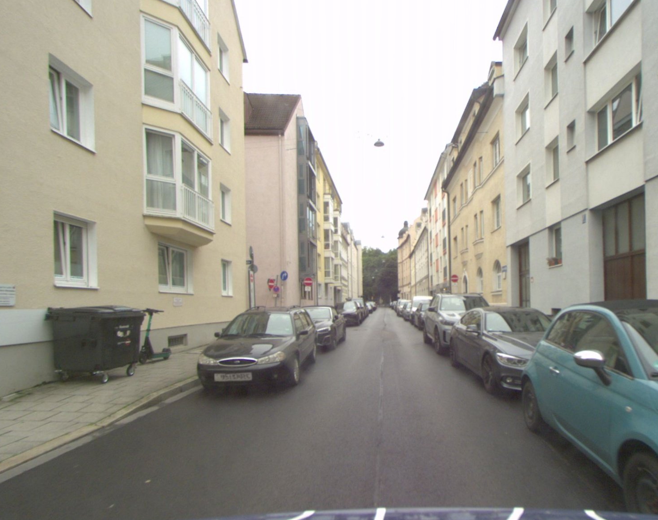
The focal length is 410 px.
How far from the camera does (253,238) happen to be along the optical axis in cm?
2540

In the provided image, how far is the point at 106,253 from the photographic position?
9421 millimetres

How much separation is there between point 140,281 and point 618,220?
1211cm

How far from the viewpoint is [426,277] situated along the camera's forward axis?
55.4 m

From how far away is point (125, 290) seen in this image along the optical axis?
992cm

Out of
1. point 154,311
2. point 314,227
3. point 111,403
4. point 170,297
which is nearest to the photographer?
point 111,403

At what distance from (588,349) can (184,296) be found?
1167 cm

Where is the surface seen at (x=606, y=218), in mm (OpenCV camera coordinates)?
(7697, -1153, 10450)

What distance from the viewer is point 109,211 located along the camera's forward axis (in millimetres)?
9639

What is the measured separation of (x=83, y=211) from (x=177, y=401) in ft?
14.0

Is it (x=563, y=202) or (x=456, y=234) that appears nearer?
(x=563, y=202)

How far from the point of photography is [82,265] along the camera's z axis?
896 cm

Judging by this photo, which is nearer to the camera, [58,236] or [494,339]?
[494,339]

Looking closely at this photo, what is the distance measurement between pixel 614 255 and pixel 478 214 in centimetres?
1391

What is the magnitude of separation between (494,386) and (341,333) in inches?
349

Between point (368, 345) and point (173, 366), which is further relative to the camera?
point (368, 345)

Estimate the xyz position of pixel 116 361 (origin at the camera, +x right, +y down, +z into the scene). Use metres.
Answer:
(-3.74, 1.86, 7.75)

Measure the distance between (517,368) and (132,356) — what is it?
6.91 metres

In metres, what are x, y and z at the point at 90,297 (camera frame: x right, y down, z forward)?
(-4.66, 0.80, 8.82)

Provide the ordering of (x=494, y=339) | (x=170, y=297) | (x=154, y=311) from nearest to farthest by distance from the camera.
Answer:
(x=494, y=339)
(x=154, y=311)
(x=170, y=297)

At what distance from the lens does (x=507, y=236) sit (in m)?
17.9

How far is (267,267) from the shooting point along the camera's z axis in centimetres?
2518

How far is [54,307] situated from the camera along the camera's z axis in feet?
26.1
